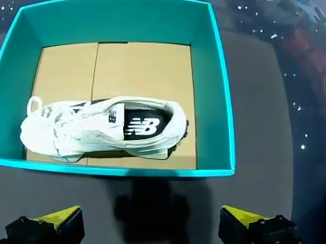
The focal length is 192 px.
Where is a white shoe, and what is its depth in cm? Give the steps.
Location: (103, 126)
Opposite edges: (104, 99), (104, 152)
Size in pixels = 152 − 99 = 53 px
Actual size ≈ 7.5 cm
Distance = focal length × actual size ÷ size in pixels = 192 × 7.5 ÷ 53 = 27.2 cm
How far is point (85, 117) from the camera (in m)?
0.264
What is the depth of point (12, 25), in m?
0.237
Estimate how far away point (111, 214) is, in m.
0.341
